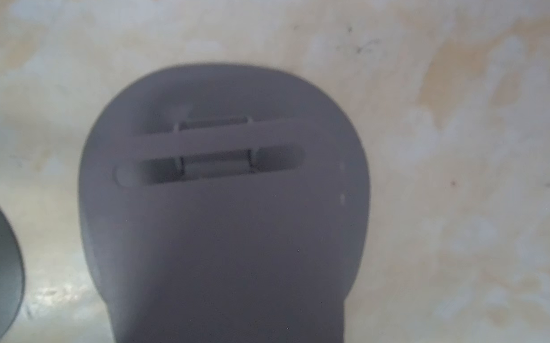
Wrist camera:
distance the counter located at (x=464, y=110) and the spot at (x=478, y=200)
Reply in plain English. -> In the real scene, the counter located at (x=464, y=110) and the spot at (x=478, y=200) are separated by 2.5 cm, point to point.
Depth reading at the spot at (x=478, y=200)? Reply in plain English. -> In this image, the depth of the spot at (x=478, y=200) is roughly 9.5 cm.
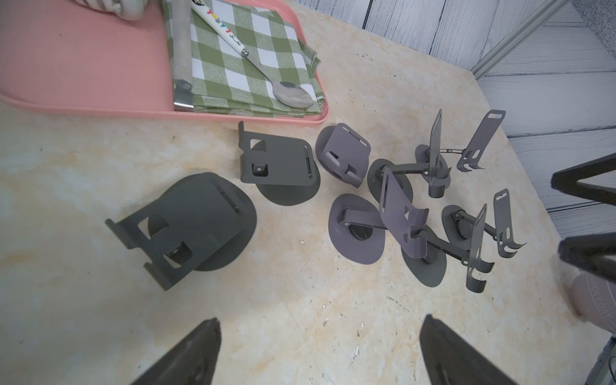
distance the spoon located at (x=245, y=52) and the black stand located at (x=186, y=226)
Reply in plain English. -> In the real scene, the spoon located at (x=245, y=52) and the black stand located at (x=186, y=226) are separated by 20.7 cm, point to point.
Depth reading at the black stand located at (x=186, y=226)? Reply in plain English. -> In this image, the depth of the black stand located at (x=186, y=226) is roughly 17.1 cm.
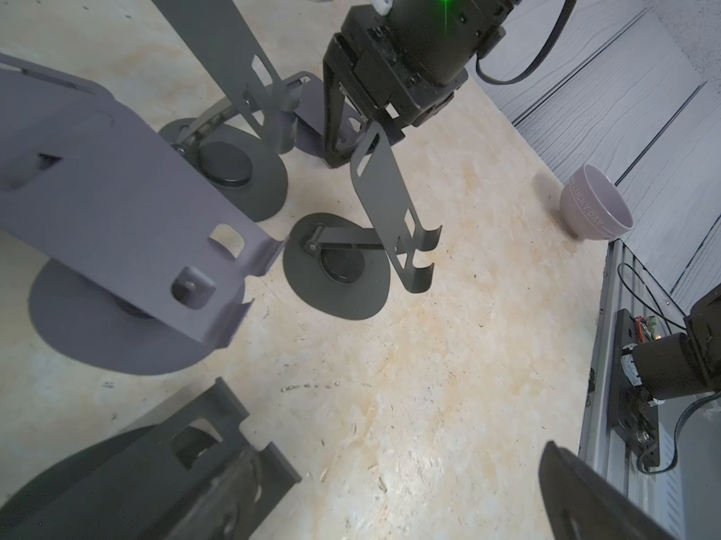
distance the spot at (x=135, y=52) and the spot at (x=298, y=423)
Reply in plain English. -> In the real scene, the spot at (x=135, y=52) and the spot at (x=298, y=423) are separated by 26.0 cm, point to point.
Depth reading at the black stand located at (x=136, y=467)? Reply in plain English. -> In this image, the depth of the black stand located at (x=136, y=467) is roughly 12.1 cm.
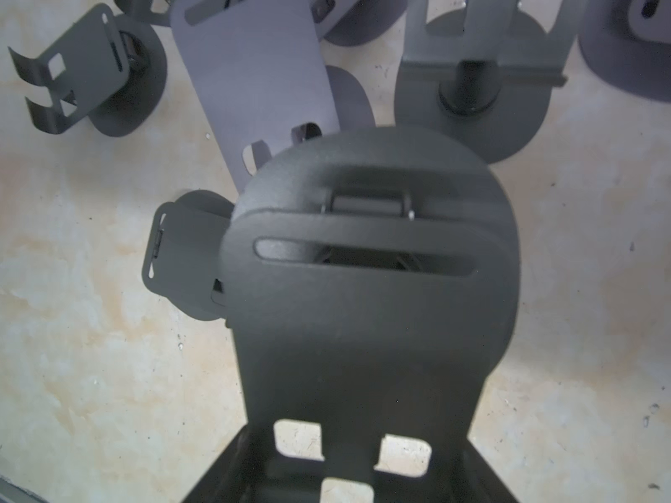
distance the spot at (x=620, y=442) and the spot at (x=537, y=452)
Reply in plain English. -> In the real scene, the spot at (x=620, y=442) and the spot at (x=537, y=452) are separated by 3.8 cm, point to point.
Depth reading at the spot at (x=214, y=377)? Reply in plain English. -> In this image, the depth of the spot at (x=214, y=377) is roughly 19.7 cm.
